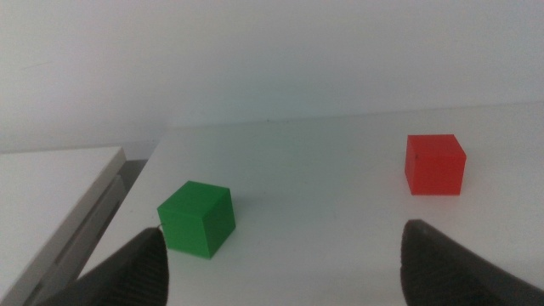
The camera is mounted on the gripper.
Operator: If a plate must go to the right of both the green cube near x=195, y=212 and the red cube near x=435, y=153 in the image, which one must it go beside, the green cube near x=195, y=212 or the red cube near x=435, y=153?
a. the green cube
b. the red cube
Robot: b.
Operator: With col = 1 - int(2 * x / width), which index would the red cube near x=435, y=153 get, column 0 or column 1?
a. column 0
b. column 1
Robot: a.
